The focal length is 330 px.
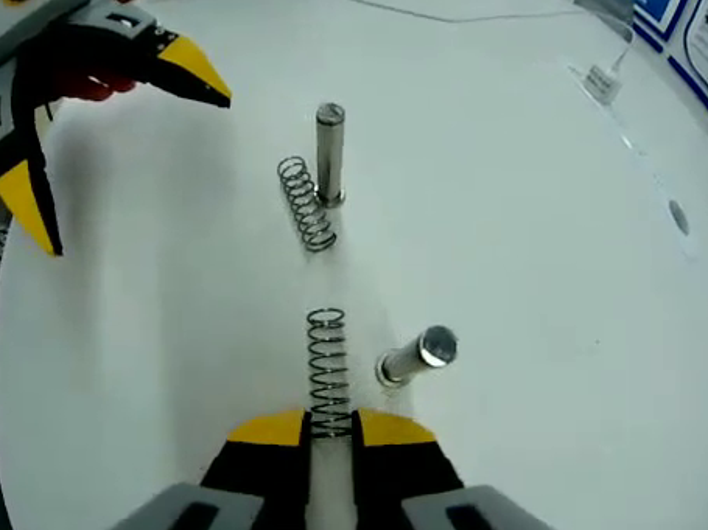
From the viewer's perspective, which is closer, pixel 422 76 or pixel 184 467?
pixel 184 467

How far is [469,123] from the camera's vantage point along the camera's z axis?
0.21 meters

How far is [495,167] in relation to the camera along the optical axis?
0.629ft

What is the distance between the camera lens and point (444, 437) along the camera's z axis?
0.12 m

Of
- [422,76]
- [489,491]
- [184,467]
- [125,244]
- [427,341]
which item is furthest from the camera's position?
[422,76]

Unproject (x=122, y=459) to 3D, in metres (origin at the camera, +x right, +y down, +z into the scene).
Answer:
(-0.105, 0.092, 0.103)

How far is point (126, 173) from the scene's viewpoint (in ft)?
0.55

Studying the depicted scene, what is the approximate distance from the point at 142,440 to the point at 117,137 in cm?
20.3

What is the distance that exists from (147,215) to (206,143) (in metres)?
0.06

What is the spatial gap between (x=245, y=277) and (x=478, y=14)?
1.445 feet

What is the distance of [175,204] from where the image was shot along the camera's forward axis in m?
0.16

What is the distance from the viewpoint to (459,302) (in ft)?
0.50

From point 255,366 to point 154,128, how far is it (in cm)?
17.9

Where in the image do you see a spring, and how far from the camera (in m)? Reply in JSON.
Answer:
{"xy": [307, 204], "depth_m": 0.163}

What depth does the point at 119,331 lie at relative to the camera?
12.9 cm

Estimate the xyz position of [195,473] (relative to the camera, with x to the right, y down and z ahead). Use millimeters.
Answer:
(-66, 90, 108)

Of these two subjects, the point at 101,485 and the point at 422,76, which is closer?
the point at 101,485

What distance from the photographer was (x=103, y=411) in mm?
111
